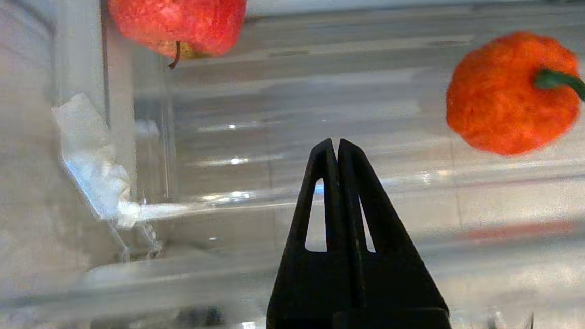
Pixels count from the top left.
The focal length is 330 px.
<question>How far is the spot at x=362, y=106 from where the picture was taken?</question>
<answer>Somewhere near 314 mm.</answer>
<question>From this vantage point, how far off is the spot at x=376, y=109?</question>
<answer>Close to 312 mm.</answer>
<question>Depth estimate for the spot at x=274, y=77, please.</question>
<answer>Depth: 310 mm.</answer>
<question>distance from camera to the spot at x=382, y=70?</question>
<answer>It's 311 mm away.</answer>
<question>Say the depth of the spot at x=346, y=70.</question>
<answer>The depth is 311 mm.</answer>
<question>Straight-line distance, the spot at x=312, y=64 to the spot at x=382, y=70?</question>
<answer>roughly 67 mm</answer>
